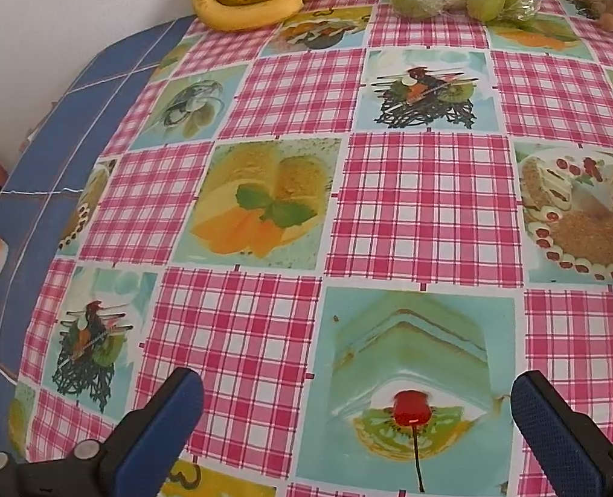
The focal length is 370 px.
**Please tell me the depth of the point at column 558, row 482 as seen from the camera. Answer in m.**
approximately 0.061m

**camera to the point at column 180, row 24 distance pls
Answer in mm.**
approximately 516mm

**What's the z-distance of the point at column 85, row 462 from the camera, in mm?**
approximately 62mm

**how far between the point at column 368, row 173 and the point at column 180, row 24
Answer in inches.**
approximately 19.2in

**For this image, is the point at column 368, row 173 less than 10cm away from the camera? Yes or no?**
no

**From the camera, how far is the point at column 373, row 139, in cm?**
approximately 27.2cm

